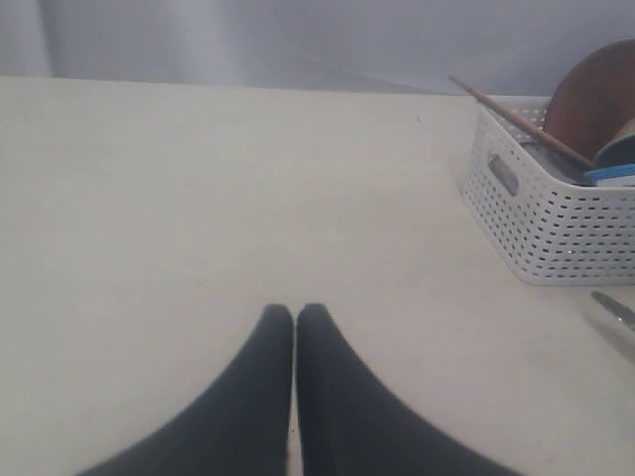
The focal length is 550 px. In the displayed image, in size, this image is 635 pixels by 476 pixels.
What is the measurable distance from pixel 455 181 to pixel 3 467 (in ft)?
1.369

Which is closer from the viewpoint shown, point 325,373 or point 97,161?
point 325,373

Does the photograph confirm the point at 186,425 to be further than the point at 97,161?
No

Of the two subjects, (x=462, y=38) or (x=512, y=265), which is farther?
(x=462, y=38)

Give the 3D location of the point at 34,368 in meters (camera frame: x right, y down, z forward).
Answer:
(-0.163, 0.075, 0.322)

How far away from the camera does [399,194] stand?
1.639 ft

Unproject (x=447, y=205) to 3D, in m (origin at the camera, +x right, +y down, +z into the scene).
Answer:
(0.115, -0.029, 0.495)

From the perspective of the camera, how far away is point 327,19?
659mm

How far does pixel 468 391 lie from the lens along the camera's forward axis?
33.6 centimetres

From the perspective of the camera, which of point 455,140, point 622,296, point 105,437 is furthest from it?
point 455,140

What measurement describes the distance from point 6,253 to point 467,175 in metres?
0.376

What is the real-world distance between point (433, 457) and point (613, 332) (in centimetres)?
37.7

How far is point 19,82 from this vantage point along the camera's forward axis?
0.611m

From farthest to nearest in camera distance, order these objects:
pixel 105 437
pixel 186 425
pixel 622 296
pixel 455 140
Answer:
1. pixel 455 140
2. pixel 622 296
3. pixel 105 437
4. pixel 186 425

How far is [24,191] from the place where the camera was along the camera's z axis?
45.2 cm

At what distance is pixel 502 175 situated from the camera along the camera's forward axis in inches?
16.86

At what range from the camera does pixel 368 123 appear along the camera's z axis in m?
0.613

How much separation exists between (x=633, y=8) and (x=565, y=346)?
50.2 centimetres

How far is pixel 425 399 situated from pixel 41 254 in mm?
280

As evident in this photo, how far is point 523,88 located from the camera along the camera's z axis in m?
0.727

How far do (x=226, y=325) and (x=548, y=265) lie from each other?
0.228m

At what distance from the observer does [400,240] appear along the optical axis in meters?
0.445

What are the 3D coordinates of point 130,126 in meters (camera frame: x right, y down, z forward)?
(-0.189, -0.112, 0.552)
